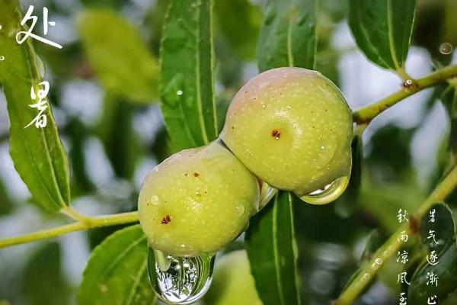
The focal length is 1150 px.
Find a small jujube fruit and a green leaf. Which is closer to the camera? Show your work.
Small jujube fruit: pixel (293, 133), depth ≈ 14.5 cm
Green leaf: pixel (119, 56), depth ≈ 23.1 cm
Depths: 14.5 < 23.1
Closer: small jujube fruit
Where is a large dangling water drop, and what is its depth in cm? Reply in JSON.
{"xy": [327, 192], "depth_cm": 15.2}
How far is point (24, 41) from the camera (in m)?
0.157
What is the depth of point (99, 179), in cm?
24.1
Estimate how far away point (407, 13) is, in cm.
16.6
